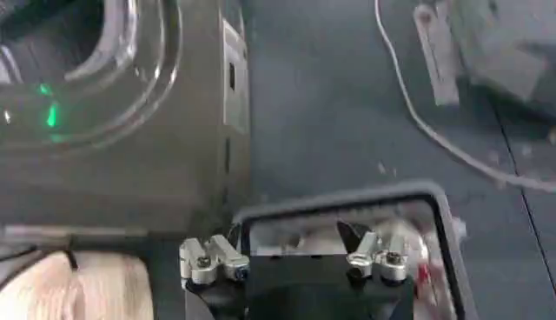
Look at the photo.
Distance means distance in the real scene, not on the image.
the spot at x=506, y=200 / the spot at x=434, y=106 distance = 0.21 m.
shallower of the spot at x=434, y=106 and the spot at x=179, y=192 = The spot at x=179, y=192.
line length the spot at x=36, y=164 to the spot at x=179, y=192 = 0.21 m.
